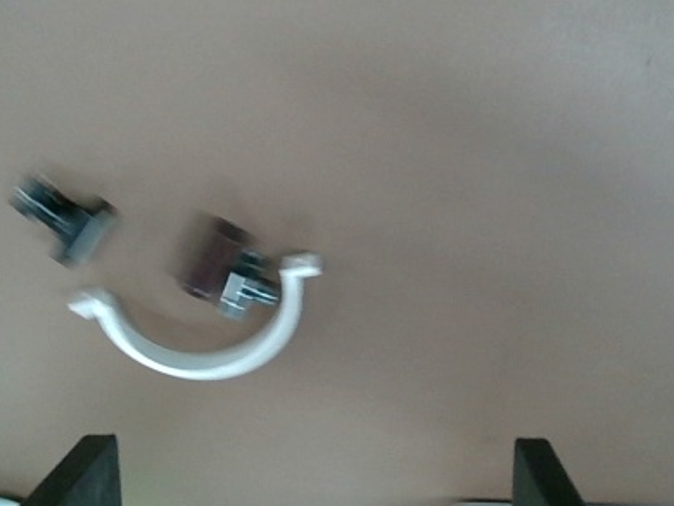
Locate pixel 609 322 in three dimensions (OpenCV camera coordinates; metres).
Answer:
(0.251, 0.064, 0.611)

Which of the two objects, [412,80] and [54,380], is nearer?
[412,80]

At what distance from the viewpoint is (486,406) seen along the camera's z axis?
64.5 centimetres

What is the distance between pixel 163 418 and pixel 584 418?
0.406 metres

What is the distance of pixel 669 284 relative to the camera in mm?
597

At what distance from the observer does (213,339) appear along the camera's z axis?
23.18 inches

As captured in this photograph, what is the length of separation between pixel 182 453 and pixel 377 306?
23.7cm

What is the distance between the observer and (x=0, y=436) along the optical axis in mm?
619

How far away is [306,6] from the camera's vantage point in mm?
468

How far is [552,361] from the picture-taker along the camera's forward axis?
0.626 meters

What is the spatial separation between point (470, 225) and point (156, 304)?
0.891 feet

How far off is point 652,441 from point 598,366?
12.3 centimetres

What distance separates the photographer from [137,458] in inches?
25.28

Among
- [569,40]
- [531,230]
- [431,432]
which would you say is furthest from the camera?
[431,432]

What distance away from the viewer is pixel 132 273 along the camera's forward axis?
55.4cm

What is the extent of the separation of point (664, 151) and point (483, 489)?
1.252 feet

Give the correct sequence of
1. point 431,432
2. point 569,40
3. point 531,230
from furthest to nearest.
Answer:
point 431,432, point 531,230, point 569,40

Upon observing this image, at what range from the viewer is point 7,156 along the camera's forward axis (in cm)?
50.3

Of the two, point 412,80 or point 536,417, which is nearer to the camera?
point 412,80

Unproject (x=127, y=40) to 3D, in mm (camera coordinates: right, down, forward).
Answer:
(-148, -151, 471)

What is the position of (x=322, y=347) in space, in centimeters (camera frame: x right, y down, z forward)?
(-1.3, 8.4, 60.0)

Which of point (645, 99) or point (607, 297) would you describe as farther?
point (607, 297)

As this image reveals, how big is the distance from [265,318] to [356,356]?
0.091 metres
